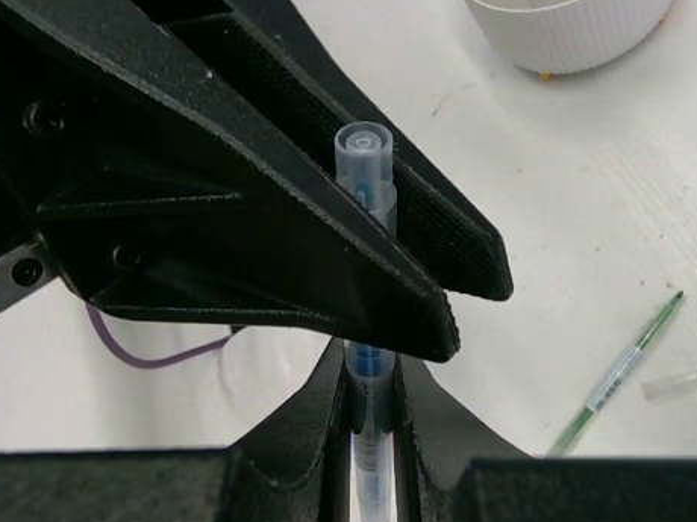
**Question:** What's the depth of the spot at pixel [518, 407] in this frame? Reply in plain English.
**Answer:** The spot at pixel [518, 407] lies at roughly 388 mm from the camera.

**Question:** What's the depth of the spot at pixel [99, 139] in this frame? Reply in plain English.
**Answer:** The spot at pixel [99, 139] lies at roughly 110 mm from the camera.

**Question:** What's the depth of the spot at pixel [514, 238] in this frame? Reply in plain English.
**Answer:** The spot at pixel [514, 238] lies at roughly 427 mm from the camera.

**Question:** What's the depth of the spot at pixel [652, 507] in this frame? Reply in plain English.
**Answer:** The spot at pixel [652, 507] lies at roughly 31 mm from the camera.

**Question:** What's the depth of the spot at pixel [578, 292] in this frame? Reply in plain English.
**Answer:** The spot at pixel [578, 292] lies at roughly 392 mm from the camera.

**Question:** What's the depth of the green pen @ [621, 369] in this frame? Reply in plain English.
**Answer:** The green pen @ [621, 369] lies at roughly 359 mm from the camera.

